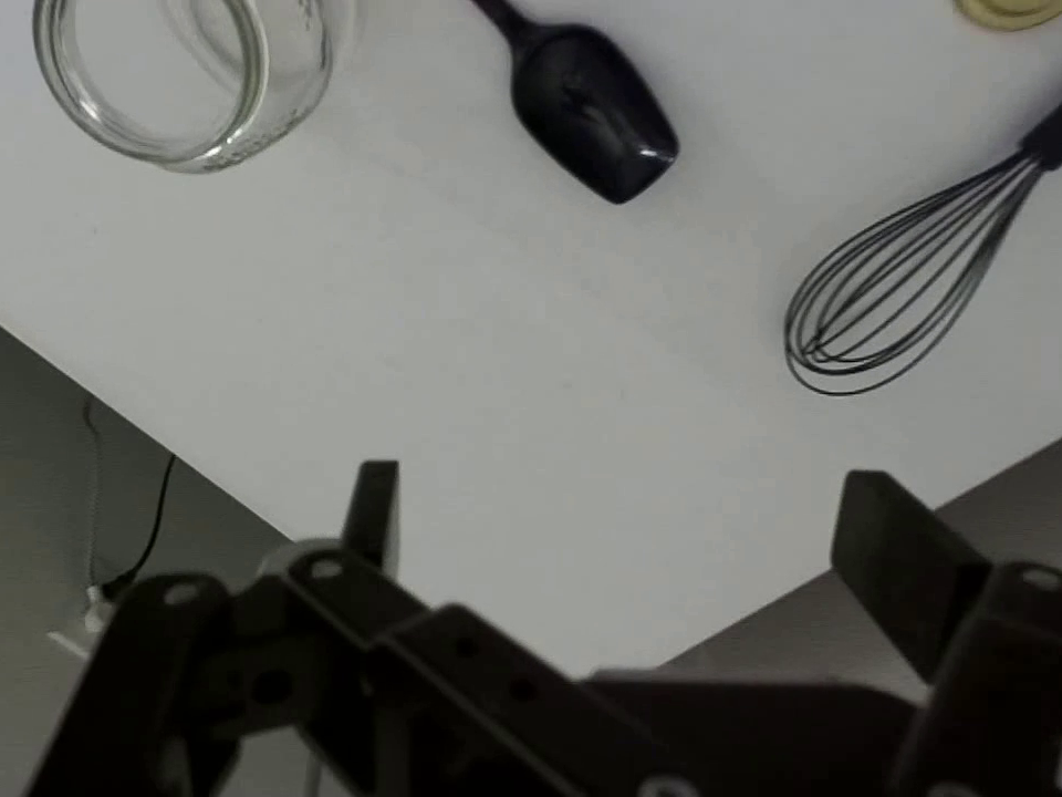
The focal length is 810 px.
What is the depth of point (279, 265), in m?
0.443
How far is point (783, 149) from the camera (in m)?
0.407
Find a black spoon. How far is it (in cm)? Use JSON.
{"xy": [585, 103], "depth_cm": 36.6}
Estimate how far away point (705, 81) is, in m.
0.389
